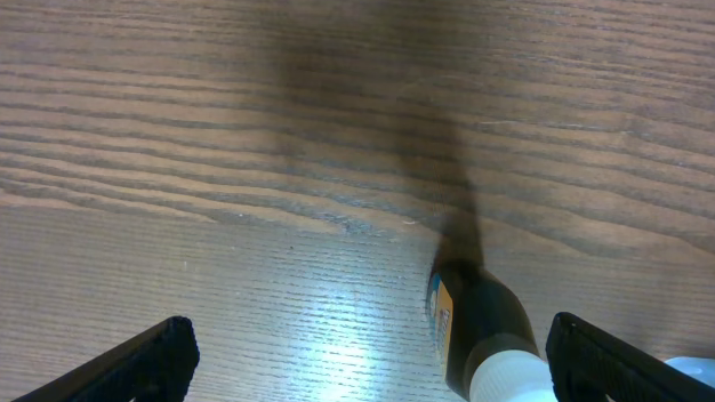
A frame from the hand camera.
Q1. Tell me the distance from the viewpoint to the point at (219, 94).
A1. 212 mm

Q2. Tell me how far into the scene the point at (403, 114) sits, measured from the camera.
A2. 209 mm

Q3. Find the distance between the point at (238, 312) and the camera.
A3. 220 mm

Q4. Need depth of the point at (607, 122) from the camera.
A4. 205 mm

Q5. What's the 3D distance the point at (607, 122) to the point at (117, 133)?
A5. 280 mm

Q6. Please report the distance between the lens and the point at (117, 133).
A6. 216 mm

